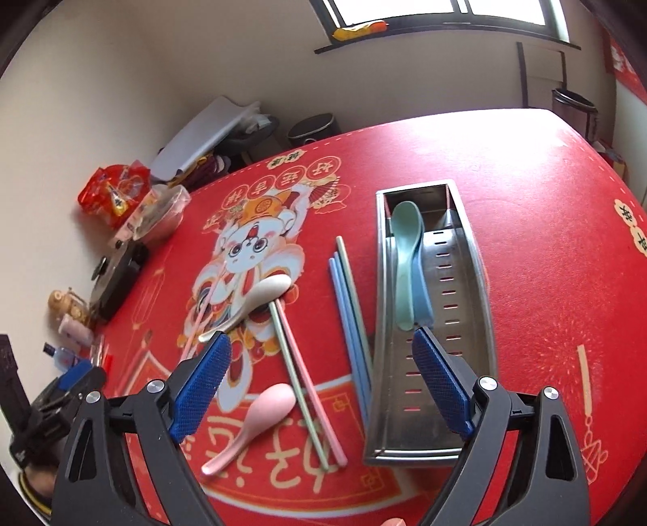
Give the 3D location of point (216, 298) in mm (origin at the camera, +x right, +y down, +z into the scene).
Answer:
(-156, 45, 356)

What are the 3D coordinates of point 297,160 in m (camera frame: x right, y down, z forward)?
(-0.049, -0.241, 0.520)

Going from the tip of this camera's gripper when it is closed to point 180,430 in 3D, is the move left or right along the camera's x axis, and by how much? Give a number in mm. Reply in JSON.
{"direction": "left", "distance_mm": 45}

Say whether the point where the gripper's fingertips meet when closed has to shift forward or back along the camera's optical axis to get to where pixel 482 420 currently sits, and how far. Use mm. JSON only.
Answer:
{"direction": "back", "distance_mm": 78}

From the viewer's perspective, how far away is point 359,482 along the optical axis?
15.1 centimetres

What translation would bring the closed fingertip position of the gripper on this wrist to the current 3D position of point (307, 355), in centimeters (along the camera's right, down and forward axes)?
(-1.3, 5.2, 11.8)

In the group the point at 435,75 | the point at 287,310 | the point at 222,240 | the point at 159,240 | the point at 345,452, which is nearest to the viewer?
the point at 345,452

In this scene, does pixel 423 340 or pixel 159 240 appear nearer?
pixel 423 340

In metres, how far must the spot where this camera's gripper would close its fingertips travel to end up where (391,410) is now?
0.116

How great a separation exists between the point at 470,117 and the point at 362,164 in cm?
28.2

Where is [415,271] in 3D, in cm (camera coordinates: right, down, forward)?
(9.3, 0.3, 22.8)

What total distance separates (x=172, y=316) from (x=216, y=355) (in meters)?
0.354

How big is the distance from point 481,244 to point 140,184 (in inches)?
38.05

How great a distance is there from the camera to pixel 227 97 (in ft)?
3.392

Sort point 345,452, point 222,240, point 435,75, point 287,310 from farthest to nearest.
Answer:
point 435,75
point 222,240
point 287,310
point 345,452

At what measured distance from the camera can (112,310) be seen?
1.587 ft

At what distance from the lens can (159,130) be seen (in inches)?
35.10

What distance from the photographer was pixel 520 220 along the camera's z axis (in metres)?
0.228

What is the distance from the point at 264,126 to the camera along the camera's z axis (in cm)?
94.1

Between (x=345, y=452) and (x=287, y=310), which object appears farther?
(x=287, y=310)

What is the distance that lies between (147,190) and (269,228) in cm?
65.9

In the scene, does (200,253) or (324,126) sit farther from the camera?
(324,126)

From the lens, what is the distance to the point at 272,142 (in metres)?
1.175

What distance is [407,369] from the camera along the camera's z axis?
0.198 m

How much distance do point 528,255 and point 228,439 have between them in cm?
38.6

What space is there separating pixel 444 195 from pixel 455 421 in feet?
0.880

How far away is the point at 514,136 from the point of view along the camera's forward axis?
0.310 metres
